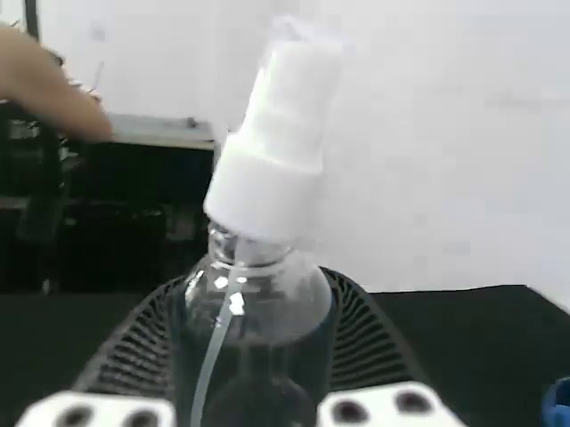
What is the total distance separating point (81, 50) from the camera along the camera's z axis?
72.22 inches

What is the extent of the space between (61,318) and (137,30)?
177.0 centimetres

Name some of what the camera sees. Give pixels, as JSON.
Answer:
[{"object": "bottle", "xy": [254, 308]}]

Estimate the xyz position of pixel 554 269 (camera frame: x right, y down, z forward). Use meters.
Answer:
(0.355, 0.077, 0.524)

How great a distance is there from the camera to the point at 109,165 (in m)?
1.479

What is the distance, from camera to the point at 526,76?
0.561 m

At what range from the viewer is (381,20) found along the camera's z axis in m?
0.824

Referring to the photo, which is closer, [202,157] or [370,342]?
[370,342]

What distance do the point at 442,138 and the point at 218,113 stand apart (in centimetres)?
124.5

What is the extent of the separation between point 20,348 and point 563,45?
2.218 ft

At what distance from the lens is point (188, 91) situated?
1.880 metres

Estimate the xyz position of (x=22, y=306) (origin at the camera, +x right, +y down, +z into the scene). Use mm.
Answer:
(-219, 82, 344)

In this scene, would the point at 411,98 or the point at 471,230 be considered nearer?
the point at 471,230

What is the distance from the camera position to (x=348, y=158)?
0.918 metres

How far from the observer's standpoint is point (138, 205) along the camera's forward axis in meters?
1.581

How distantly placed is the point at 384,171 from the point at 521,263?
12.48 inches

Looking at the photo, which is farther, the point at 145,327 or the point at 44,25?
the point at 44,25

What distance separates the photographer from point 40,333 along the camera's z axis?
314mm
